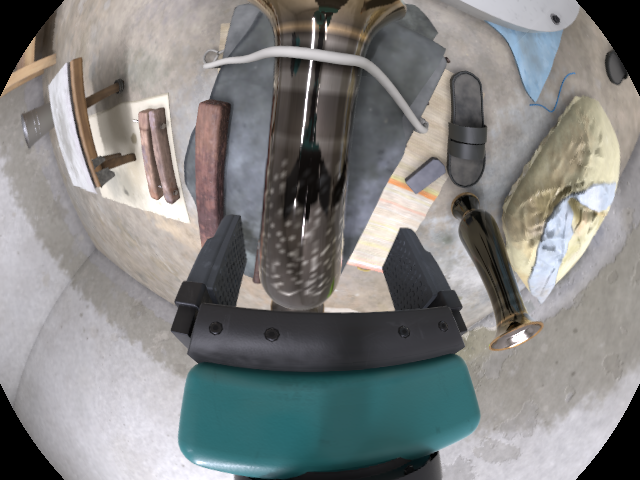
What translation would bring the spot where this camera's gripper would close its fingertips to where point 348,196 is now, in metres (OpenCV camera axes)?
(0.028, -0.047, 0.076)

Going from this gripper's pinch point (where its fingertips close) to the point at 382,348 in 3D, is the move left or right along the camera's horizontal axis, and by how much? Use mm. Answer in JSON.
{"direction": "right", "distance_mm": 19}

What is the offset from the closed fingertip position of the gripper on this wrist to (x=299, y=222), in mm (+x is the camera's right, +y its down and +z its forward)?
(-14, -15, 11)

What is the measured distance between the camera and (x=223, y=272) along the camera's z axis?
0.09m

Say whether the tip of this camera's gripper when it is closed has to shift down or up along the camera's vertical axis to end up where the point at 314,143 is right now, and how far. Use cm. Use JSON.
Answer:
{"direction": "up", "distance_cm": 5.7}

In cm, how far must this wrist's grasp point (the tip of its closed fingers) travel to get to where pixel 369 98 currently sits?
12.3

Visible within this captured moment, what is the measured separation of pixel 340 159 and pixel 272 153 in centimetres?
4.2

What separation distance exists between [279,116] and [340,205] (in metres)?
0.07

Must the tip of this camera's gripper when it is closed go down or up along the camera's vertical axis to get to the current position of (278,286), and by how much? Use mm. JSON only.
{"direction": "down", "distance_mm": 39}

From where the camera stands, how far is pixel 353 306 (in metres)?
0.81

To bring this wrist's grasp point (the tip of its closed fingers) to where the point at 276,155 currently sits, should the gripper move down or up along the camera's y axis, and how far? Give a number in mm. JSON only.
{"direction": "up", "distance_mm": 54}

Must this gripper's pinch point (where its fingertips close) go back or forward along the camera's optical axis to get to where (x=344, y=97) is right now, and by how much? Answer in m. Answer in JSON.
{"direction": "back", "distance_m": 0.035}

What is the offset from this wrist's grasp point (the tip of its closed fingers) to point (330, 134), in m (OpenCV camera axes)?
(0.006, -0.062, -0.023)

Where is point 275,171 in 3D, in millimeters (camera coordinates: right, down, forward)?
(-28, -43, 126)

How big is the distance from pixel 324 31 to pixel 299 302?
8.15 inches

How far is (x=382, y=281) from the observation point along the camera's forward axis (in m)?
0.67

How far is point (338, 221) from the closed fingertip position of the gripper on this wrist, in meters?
0.03

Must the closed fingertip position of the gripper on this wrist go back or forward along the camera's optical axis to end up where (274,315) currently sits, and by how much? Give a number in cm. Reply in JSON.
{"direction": "back", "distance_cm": 6.8}

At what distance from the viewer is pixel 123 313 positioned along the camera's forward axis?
1.26m

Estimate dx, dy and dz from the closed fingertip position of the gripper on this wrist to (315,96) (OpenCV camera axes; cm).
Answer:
(-0.2, -7.7, -4.0)
